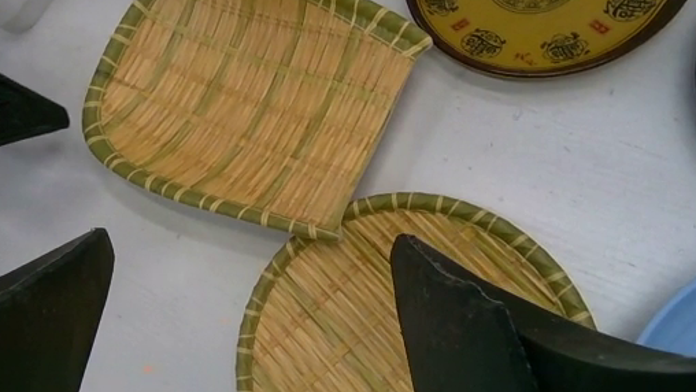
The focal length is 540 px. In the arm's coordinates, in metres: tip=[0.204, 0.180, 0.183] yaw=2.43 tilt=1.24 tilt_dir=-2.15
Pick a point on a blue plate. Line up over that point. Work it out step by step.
Blue plate: pixel (678, 331)
Going straight down, the gripper lands at: (372, 304)
Offset right in the image ~ 0.136 m
Offset up in the image ~ -0.017 m
Image right, in the arm's axes = (cos(yaw), sin(yaw)) = (cos(2.43), sin(2.43)) = (-0.757, 0.653)
Image up, in the arm's axes = (-sin(yaw), cos(yaw)) = (-0.653, -0.757)
Move = offset right * image right + offset up * image up = 0.136 * (-0.757, 0.653) + (-0.017) * (-0.653, -0.757) = (-0.092, 0.102) m
Goal = tip + move = (0.204, 0.180) + (-0.092, 0.102) = (0.112, 0.282) m
Distance to move = sqrt((-0.092)**2 + 0.102**2) = 0.137 m
Lined up to begin with (within 0.02 m)? 0.137 >= 0.02, so no
